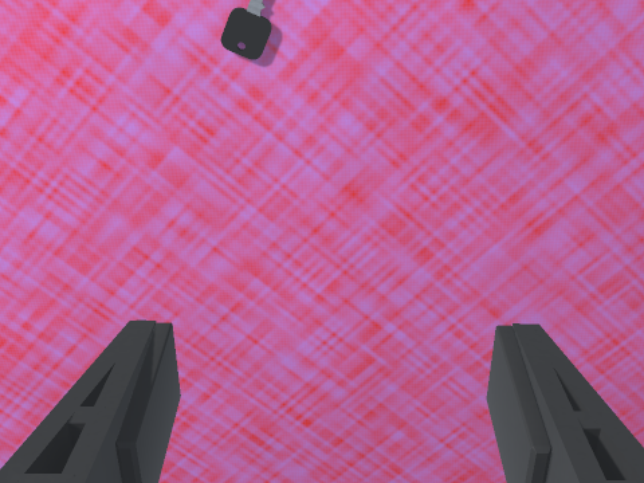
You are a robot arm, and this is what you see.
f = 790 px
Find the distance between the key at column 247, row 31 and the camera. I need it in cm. 36.5 cm
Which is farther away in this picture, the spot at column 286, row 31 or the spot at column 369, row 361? the spot at column 369, row 361
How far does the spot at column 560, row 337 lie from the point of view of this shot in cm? 45.0 cm
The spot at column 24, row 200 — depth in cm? 41.2 cm
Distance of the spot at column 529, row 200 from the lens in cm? 40.8 cm
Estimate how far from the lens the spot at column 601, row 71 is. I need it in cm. 37.5 cm
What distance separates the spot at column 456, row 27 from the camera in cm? 36.6 cm
